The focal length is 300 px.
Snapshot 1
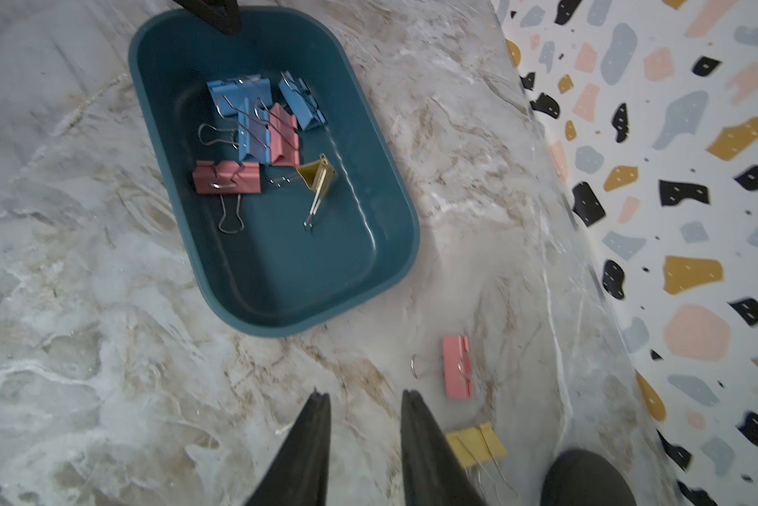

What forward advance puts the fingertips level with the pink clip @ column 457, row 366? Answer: 13.4 centimetres
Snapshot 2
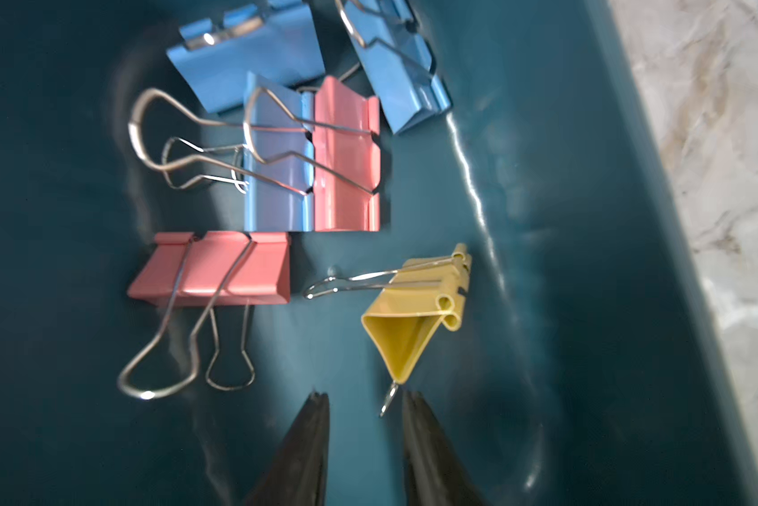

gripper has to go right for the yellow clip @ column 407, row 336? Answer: Yes
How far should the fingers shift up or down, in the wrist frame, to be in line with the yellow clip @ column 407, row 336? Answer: 2.7 centimetres up
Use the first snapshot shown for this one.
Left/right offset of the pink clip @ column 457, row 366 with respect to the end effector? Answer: 8.1 centimetres right
